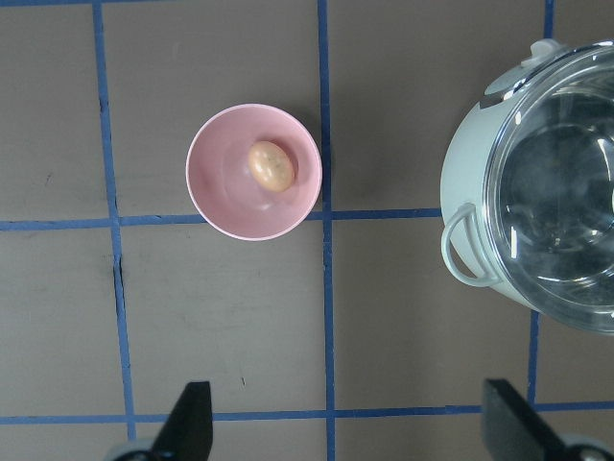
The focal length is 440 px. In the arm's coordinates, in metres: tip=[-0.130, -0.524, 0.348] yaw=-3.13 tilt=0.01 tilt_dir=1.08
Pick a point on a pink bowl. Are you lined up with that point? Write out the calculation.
Pink bowl: pixel (231, 204)
Where the gripper would land: (322, 246)
Error right in the image ≈ -0.098 m
Error up in the image ≈ 0.050 m
Image right, in the arm's axes = (cos(yaw), sin(yaw)) = (cos(-3.13), sin(-3.13)) = (-1.000, -0.012)
Image up, in the arm's axes = (-sin(yaw), cos(yaw)) = (0.012, -1.000)
Move = error right × image right + error up × image up = -0.098 × (-1.000, -0.012) + 0.050 × (0.012, -1.000) = (0.099, -0.049) m
Goal = tip + move = (-0.130, -0.524) + (0.099, -0.049) = (-0.031, -0.573) m
Distance to move = √(0.099² + (-0.049)²) = 0.110 m
Lined up (within 0.02 m)? 0.110 ≥ 0.02, so no
